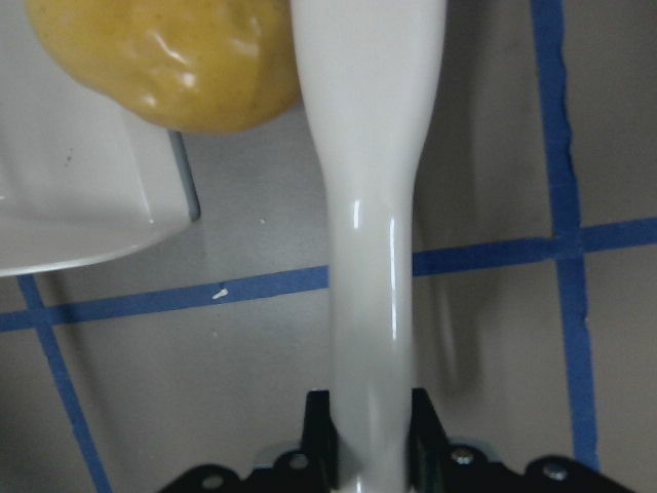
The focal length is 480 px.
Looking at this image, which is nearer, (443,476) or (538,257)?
(443,476)

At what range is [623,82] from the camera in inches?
6.27

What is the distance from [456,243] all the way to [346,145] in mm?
83

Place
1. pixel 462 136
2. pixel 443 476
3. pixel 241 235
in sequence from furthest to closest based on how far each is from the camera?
pixel 241 235
pixel 462 136
pixel 443 476

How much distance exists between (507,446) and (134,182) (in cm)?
19.4

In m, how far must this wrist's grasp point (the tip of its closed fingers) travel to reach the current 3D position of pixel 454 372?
0.056

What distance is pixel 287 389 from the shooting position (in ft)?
0.711

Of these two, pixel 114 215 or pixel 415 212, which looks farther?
pixel 114 215

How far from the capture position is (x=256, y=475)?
112mm

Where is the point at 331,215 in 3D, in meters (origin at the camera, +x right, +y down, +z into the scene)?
(0.000, -0.009, 0.127)

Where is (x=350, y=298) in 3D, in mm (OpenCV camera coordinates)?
(5, 13, 124)

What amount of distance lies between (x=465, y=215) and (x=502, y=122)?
0.036 metres

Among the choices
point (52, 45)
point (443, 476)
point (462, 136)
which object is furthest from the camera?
point (462, 136)

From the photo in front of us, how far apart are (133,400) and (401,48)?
206 millimetres

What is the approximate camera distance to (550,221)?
17.6 centimetres

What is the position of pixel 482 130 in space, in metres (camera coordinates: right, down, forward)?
(0.055, -0.042, 0.172)

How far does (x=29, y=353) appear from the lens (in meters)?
0.239

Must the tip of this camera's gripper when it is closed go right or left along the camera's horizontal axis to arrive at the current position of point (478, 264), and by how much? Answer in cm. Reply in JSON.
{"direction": "right", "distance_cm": 4.6}

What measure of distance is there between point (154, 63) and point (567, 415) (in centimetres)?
20.0

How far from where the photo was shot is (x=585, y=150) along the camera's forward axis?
0.548ft

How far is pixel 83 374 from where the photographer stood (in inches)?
9.31

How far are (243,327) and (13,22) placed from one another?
0.506 feet

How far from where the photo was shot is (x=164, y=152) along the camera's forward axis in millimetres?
195

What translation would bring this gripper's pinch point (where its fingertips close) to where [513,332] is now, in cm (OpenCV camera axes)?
(6.1, -2.4, 3.0)

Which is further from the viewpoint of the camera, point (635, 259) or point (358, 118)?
point (635, 259)

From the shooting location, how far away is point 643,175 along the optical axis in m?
0.166

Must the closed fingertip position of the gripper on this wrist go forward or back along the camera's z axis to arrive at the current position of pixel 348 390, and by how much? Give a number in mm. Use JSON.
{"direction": "back", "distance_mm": 35}
